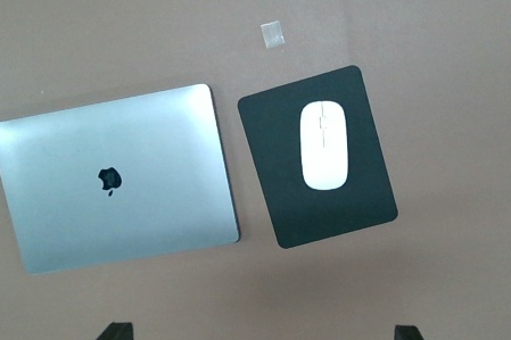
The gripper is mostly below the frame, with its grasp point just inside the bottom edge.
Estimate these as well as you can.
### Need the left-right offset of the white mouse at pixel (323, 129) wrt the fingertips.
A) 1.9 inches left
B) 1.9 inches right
B)

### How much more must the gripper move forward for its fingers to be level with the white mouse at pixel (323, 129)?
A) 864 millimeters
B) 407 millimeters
B)

